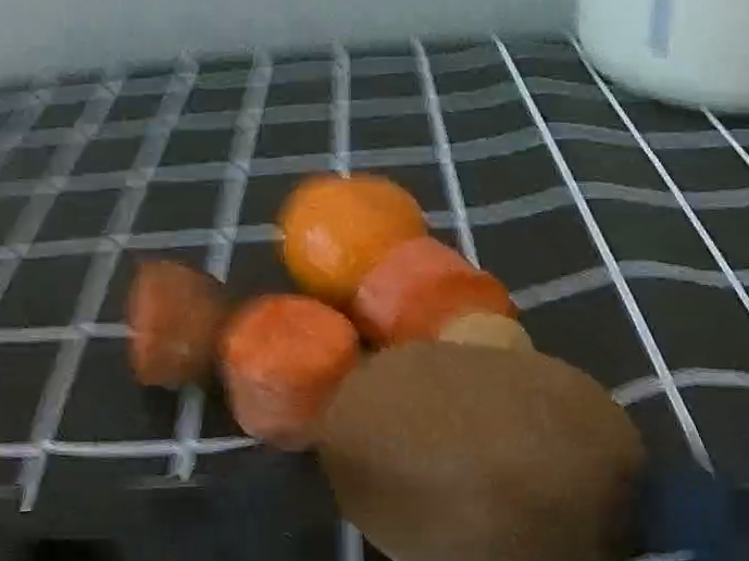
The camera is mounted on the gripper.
Width across the small orange fruit located at (338, 221), please. Report lengths in inches.
Approximately 1.4 inches.
Judging from the image, how far is the brown kiwi located at (483, 466) from the small orange fruit located at (338, 221) (inches)?
That's roughly 3.9 inches.
Of the two, the brown kiwi located at (483, 466) and the small orange fruit located at (338, 221), which one is farther back?
The small orange fruit, by depth.
